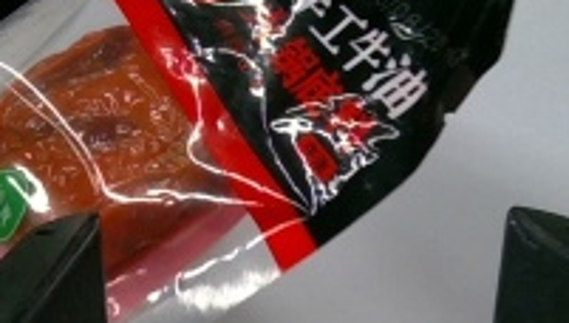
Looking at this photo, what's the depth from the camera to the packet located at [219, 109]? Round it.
About 13 cm from the camera.
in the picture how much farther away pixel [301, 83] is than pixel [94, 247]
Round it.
By about 4 cm.
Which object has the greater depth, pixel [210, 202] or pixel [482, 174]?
Pixel [482, 174], by depth.
